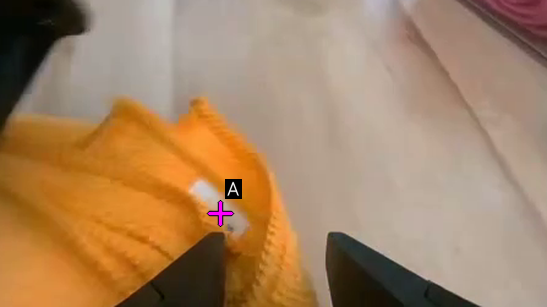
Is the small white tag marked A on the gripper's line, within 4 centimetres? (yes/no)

yes

